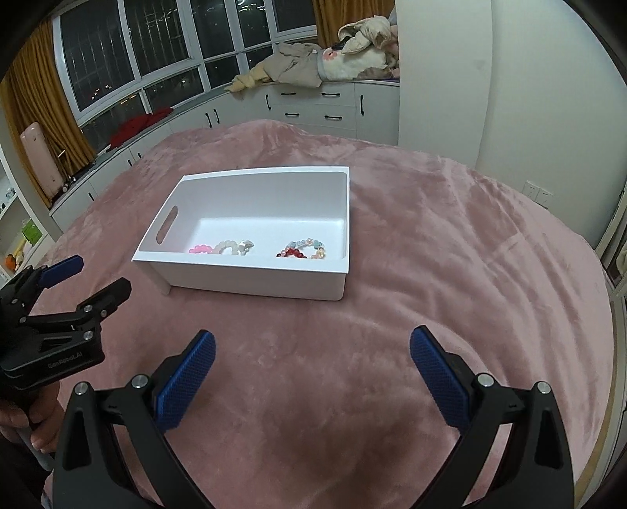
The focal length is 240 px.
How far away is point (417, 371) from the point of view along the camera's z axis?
0.750 ft

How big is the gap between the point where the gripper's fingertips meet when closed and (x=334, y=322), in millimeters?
166

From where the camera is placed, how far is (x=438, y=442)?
16.9cm

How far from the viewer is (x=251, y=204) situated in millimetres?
397

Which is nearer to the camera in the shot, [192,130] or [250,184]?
[250,184]

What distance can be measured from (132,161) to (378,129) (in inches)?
63.96

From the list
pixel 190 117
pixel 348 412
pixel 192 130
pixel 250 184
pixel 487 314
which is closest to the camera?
pixel 348 412

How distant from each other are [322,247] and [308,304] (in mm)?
99

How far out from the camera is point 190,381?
8.0 centimetres

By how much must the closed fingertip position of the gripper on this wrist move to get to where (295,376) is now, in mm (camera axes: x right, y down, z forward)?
(-23, 97, 124)

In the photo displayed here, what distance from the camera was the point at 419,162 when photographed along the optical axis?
1.519 ft

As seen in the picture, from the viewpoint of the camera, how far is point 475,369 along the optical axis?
0.207 meters

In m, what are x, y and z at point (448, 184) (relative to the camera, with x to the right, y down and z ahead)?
(0.256, -0.144, 0.392)

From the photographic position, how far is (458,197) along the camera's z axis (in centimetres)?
37.0

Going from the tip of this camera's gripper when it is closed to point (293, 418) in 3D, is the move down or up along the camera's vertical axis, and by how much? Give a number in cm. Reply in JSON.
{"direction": "down", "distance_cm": 13.7}

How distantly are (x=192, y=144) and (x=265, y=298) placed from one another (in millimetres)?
721

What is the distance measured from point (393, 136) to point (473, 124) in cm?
62.9

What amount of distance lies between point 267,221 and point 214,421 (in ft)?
1.078

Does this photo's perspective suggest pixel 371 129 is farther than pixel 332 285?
Yes

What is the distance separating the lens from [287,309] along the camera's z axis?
310mm

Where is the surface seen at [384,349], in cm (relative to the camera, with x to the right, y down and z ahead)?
(8.0, 10.3, 25.3)

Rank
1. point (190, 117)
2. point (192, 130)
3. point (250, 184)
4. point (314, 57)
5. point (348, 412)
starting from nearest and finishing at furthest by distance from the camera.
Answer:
point (348, 412) → point (250, 184) → point (192, 130) → point (314, 57) → point (190, 117)

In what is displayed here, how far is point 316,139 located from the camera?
2.002ft

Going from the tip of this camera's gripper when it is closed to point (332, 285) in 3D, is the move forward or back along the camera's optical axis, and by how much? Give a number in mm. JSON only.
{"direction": "forward", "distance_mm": 149}

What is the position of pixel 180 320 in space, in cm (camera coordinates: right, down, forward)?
(-19.8, 9.0, 30.8)

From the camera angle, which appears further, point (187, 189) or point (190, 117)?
point (190, 117)

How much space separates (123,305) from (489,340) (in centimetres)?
55.5
